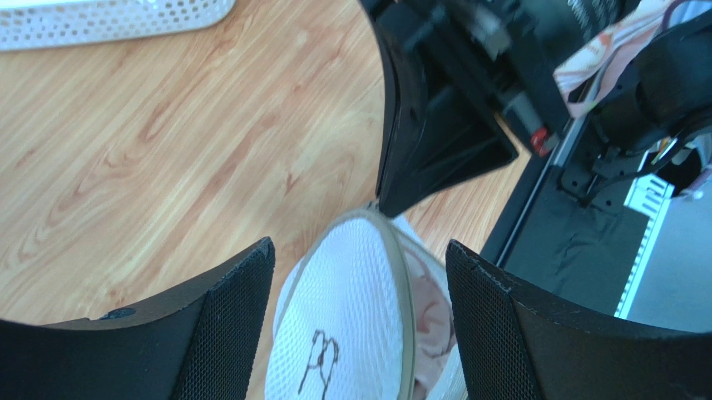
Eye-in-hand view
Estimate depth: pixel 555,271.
36.4 centimetres
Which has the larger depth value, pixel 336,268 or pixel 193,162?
pixel 193,162
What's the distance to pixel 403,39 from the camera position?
11.6 centimetres
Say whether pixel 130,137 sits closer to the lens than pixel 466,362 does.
no
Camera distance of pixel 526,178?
39.3 centimetres
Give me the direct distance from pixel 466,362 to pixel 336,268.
11.3 centimetres
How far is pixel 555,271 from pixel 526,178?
10.2 centimetres
